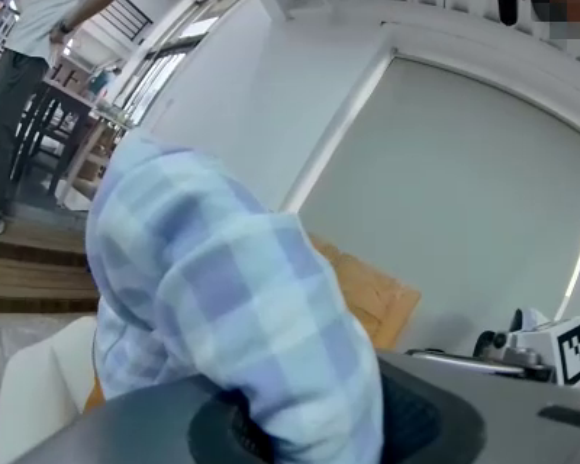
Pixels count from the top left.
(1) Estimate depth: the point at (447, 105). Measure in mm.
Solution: 1121 mm
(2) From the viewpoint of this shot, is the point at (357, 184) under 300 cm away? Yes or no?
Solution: Yes
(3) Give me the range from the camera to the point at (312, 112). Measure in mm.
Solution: 1295 mm
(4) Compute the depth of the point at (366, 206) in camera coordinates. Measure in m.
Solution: 1.234 m
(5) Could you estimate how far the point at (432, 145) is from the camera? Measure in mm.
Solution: 1127 mm
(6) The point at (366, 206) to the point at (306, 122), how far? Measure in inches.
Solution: 25.4 in
